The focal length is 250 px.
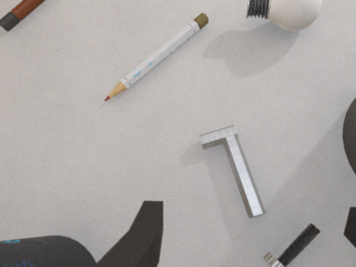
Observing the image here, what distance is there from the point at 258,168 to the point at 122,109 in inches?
3.79

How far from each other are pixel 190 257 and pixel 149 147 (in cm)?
6.8

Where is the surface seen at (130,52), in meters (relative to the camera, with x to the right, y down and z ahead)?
(-0.035, -0.060, 0.186)

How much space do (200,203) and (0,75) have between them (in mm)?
187

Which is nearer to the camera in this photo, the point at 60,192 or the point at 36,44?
the point at 60,192

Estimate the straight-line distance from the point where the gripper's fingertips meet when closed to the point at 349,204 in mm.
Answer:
73

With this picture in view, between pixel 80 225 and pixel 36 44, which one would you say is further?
pixel 36 44

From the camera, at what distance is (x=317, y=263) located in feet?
0.41

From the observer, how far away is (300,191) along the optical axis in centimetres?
13.7

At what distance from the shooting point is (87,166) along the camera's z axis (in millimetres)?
163

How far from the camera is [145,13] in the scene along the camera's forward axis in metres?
0.20

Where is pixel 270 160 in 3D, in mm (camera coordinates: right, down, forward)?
(54, 16, 145)

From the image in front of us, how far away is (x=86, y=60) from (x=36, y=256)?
0.14 meters

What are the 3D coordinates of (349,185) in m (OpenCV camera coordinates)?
(0.092, 0.028, 0.134)

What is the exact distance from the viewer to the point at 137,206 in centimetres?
14.9

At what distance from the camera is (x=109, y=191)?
155 mm

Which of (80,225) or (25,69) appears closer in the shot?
(80,225)

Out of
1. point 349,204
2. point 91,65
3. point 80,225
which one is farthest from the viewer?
point 91,65

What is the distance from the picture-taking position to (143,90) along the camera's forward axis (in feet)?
0.57

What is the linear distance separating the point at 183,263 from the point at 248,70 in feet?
0.41

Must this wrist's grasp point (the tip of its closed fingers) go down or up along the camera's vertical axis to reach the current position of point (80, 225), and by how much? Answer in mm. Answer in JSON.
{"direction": "down", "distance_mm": 24}

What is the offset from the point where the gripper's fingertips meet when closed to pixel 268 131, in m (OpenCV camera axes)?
(0.026, -0.033, 0.058)

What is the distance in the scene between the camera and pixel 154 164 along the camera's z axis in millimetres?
156

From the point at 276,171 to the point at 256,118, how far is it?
3.4 cm

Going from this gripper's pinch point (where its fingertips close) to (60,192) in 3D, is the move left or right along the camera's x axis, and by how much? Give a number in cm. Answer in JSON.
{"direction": "left", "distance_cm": 10.4}

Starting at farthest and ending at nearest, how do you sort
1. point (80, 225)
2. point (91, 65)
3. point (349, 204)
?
point (91, 65) → point (80, 225) → point (349, 204)

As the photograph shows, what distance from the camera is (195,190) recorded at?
147 mm
